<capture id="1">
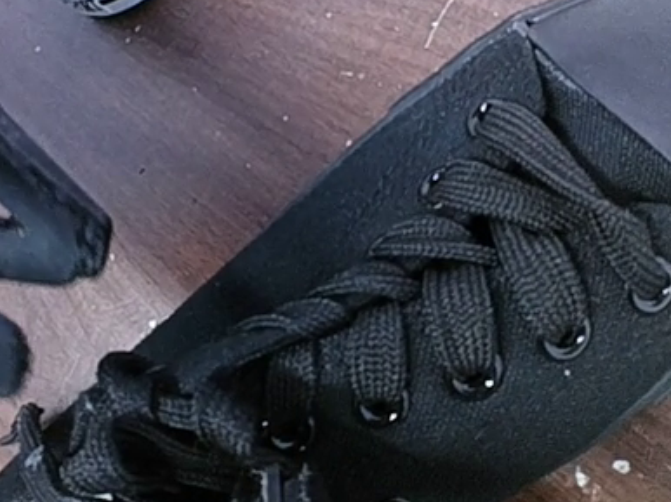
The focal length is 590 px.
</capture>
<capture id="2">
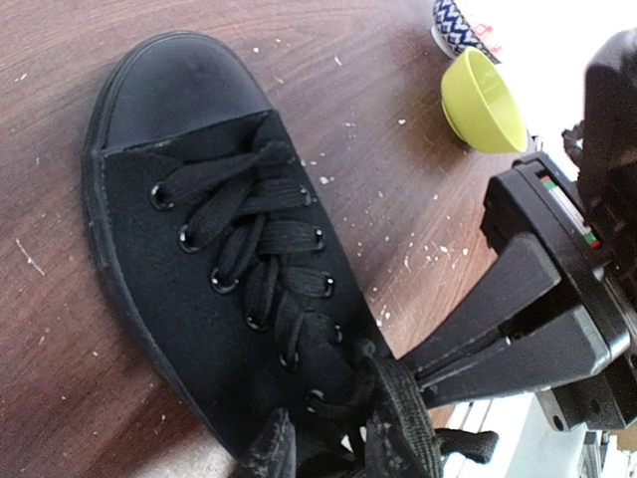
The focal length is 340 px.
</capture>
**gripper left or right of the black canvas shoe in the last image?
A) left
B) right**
B

